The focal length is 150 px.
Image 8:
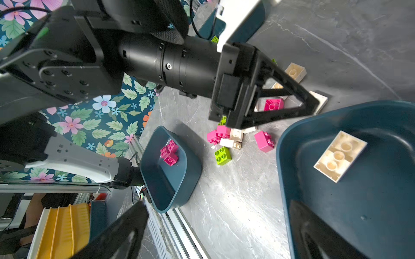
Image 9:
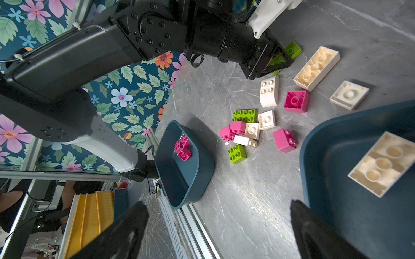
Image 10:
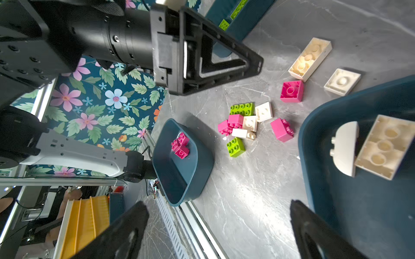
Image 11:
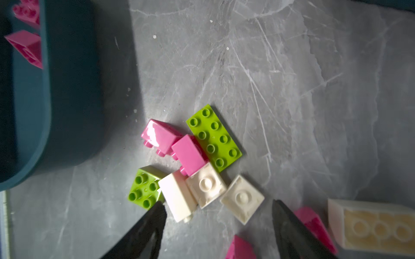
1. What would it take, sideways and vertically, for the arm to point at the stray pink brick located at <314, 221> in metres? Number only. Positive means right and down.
(0.086, 0.040)
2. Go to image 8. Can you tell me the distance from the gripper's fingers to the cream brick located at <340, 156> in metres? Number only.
0.207
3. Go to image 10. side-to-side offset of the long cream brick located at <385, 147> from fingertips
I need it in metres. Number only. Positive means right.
0.195
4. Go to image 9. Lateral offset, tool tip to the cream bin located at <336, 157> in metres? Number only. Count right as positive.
0.176
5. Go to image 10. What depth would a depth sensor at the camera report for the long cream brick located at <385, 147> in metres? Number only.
0.166
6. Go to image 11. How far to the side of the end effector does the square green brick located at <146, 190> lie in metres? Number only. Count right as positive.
-0.071
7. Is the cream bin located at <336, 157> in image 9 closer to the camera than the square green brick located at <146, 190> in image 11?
No
